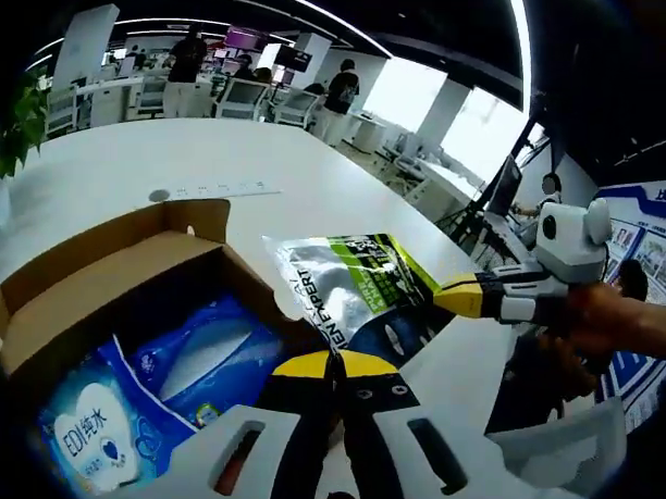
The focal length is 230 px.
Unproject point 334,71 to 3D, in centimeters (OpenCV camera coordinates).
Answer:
(2.1, -495.7, 498.4)

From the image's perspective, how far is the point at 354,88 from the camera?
285.1cm

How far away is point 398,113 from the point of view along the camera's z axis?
14.496 ft

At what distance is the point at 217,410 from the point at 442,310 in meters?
0.20

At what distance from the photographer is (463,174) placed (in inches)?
149.82

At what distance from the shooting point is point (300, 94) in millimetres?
2490

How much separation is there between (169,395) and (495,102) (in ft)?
17.74

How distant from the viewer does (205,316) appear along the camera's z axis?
15.5 cm

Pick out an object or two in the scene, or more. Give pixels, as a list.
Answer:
- open cardboard shoe box (100, 287)
- EDI pack (87, 428)

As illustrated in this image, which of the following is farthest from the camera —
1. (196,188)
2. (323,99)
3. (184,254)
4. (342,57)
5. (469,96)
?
(342,57)

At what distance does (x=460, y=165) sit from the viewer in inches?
150.01

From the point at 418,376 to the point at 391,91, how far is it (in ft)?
19.01

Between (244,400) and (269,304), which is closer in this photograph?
(244,400)

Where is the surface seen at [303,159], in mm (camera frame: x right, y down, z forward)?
(-93, -278, 668)

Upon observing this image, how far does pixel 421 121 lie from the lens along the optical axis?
163.10 inches

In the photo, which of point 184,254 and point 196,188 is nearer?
point 184,254

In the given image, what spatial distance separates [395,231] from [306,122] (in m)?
3.03

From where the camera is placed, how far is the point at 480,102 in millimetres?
3242
